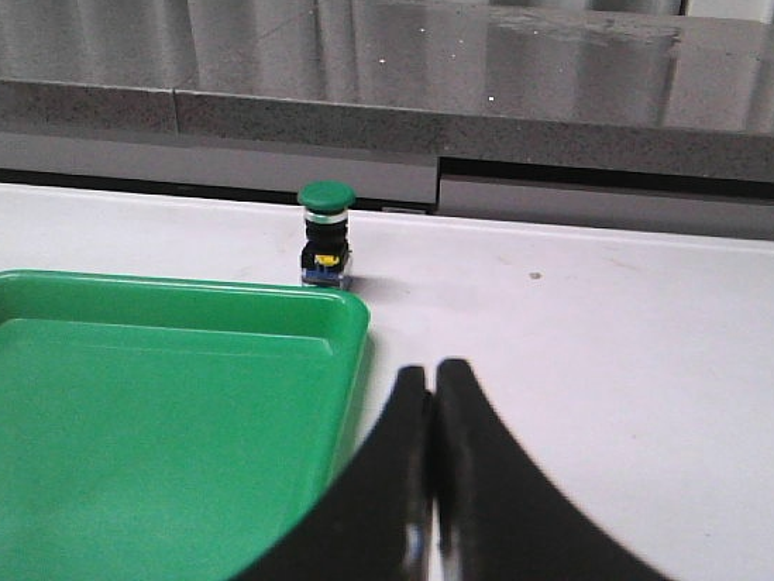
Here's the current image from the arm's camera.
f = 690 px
Operator: Pushing the green tray @ (165, 418) from its left side in the image, would it travel toward the middle or the edge of the photo?
Robot: the middle
Operator: Which gripper side, left or right, should face the green button @ (322, 196) for a sideways push, as the camera sees it?
Robot: left
